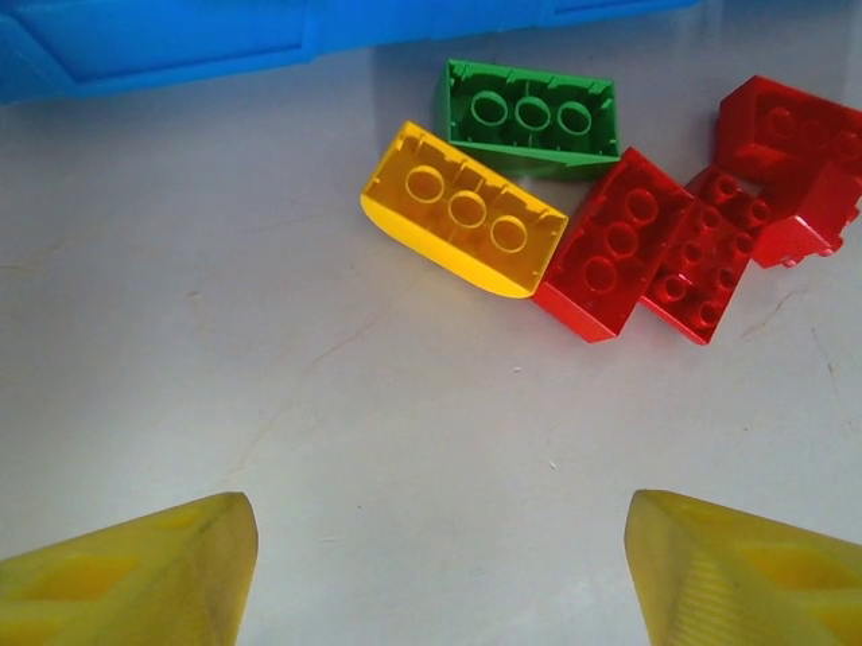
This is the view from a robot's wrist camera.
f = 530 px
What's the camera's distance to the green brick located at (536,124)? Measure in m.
Roughly 0.190 metres.
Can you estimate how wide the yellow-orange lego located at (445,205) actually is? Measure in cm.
Something like 3.5 centimetres.
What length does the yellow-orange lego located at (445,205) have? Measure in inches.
Somewhere around 2.5 inches.
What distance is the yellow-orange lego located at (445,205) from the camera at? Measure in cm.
Looks like 17.2 centimetres.
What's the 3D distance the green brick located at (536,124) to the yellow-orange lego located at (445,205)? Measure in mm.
~50 millimetres
